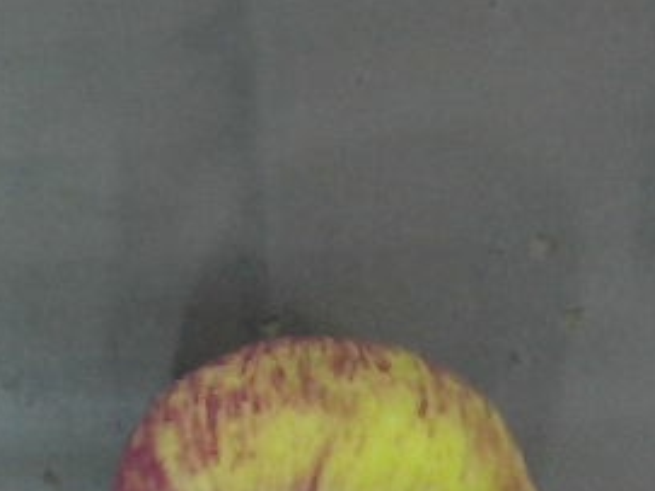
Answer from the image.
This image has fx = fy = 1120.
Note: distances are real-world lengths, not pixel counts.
As the crow flies, the spot at pixel x=80, y=347 to the spot at pixel x=254, y=448 is 2.5 in.
The straight-line distance between the spot at pixel x=192, y=247 and the spot at pixel x=300, y=134 is 1.1 in.
The spot at pixel x=80, y=347 has a depth from the camera of 8.0 in.
Checking the spot at pixel x=254, y=448 against the spot at pixel x=627, y=301, the farther from the camera turns out to be the spot at pixel x=627, y=301.
Along the camera's viewing axis, the spot at pixel x=192, y=247 is 8.0 in out.
As the crow flies, the spot at pixel x=213, y=47 to the spot at pixel x=627, y=301 is 3.4 in.
